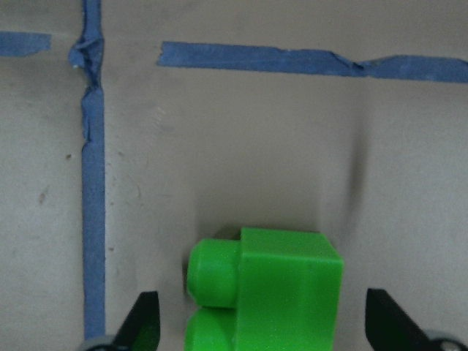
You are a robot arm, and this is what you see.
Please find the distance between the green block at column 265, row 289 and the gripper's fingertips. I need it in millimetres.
38

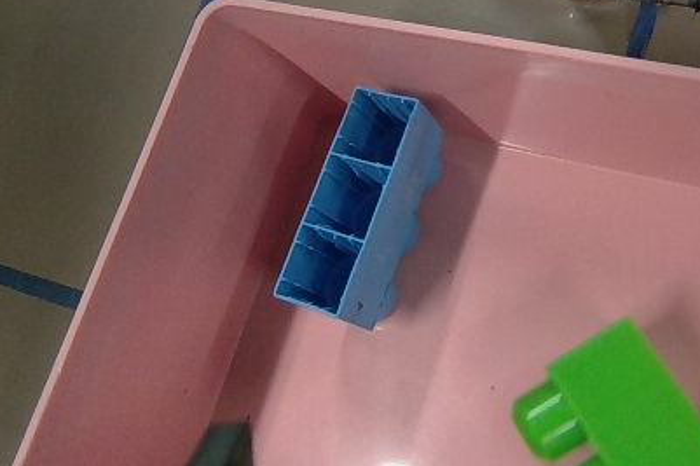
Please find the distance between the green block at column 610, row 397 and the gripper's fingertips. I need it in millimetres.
151

